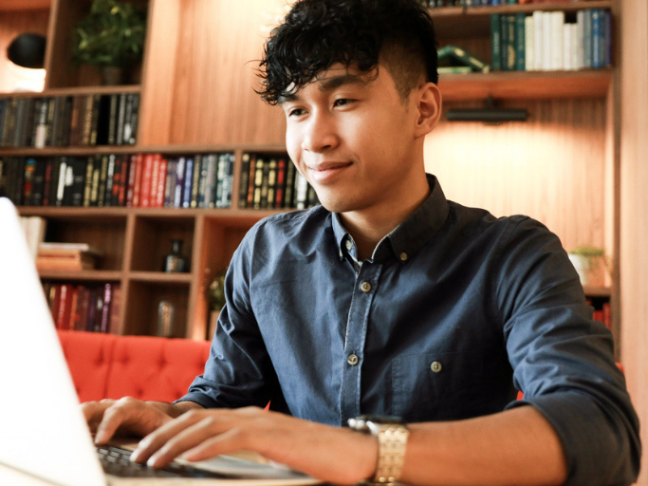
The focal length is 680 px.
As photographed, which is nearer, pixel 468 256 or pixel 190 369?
pixel 468 256

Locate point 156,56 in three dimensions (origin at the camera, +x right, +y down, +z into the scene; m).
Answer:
(-0.81, -0.90, 3.24)

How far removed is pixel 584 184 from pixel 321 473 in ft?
8.77

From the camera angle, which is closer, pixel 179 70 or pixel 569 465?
pixel 569 465

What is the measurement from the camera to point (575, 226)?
2.90 metres

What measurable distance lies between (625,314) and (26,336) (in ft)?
7.84

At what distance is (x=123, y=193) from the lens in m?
3.13

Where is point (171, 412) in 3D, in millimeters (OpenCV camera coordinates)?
(-208, 231, 918)

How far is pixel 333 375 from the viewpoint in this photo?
107 centimetres

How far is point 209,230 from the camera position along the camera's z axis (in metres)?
3.06

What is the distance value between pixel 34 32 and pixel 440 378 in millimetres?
3421

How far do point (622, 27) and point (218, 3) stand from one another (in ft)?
6.31

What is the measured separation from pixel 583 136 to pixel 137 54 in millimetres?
2139

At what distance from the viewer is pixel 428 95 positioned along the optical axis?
3.92 ft

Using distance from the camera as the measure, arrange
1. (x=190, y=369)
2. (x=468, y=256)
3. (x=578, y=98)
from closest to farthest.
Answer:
(x=468, y=256) → (x=190, y=369) → (x=578, y=98)

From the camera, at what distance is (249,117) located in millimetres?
3338

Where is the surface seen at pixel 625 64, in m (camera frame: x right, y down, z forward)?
(1.14, -0.67, 2.59)

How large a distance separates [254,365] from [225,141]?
2.29 meters

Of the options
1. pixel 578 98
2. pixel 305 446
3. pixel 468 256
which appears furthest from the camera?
pixel 578 98

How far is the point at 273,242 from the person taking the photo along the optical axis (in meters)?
1.26

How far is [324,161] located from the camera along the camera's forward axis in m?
1.07

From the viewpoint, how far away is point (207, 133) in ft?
11.1

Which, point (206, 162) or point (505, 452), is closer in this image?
point (505, 452)
